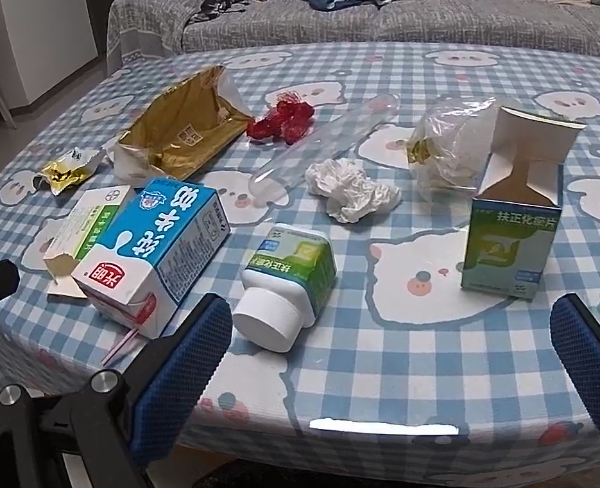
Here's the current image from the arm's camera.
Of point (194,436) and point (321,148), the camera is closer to point (194,436).
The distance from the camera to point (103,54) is 108.1 inches.
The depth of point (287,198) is 13.0 inches.
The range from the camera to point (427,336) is 8.6 inches.
